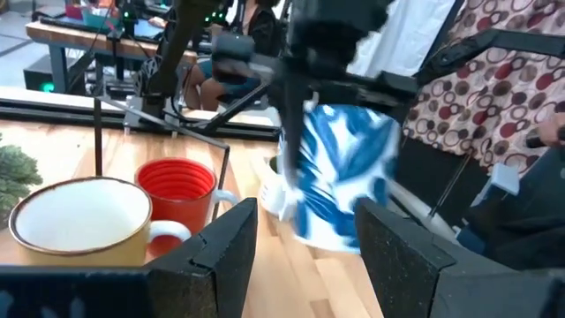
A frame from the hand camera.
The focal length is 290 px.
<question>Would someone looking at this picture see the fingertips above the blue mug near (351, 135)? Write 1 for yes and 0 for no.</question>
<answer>0</answer>
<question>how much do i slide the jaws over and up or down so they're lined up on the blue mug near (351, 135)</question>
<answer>Right by 0.040 m, up by 0.000 m</answer>
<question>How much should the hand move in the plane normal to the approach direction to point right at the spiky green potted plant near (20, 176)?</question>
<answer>Left by 0.336 m, down by 0.081 m</answer>
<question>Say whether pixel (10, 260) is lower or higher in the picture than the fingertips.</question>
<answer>Lower</answer>
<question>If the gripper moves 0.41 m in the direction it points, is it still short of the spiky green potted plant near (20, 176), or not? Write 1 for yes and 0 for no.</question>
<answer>0</answer>
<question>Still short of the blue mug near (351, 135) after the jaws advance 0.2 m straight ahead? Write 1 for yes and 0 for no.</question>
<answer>0</answer>
